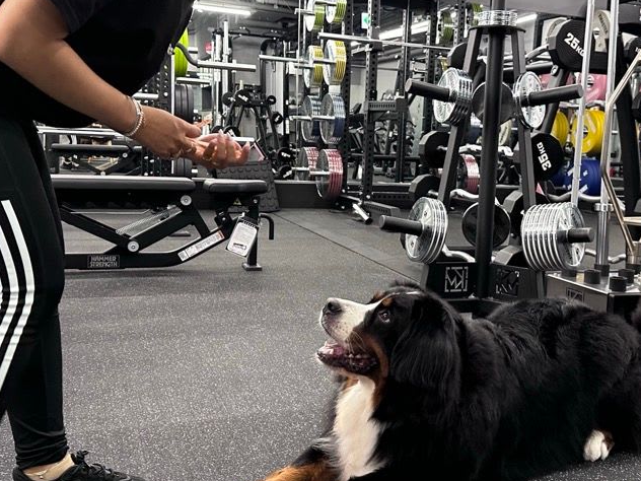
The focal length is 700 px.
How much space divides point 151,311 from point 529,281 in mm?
1648

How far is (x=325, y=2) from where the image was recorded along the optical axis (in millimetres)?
7039

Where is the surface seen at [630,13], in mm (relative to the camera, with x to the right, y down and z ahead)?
(3806, -2795, 8107)

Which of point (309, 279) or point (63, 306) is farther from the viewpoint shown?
point (309, 279)

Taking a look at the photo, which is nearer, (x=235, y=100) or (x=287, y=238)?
(x=287, y=238)

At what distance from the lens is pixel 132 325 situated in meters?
2.86

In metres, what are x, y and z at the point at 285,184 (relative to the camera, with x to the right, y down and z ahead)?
(-0.35, -0.59, 7.35)

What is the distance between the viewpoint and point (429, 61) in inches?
263

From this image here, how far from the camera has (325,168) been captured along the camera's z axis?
682cm

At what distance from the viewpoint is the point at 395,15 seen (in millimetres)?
11864

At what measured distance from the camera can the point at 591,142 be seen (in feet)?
21.0

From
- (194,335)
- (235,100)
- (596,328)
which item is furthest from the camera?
(235,100)

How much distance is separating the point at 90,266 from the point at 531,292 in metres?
2.20

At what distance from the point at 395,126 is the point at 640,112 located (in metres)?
5.81

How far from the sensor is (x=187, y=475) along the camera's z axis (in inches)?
62.7

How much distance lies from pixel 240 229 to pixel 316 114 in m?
4.06

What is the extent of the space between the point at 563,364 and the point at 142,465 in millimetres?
990

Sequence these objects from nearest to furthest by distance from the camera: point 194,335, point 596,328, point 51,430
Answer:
point 51,430 → point 596,328 → point 194,335

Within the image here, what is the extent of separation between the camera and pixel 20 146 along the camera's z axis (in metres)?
1.17

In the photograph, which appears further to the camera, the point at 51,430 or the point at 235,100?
the point at 235,100

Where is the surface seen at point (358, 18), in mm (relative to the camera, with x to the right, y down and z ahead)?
(496, -2848, 8874)

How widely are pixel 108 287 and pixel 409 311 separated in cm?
252

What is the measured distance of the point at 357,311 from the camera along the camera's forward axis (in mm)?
1384
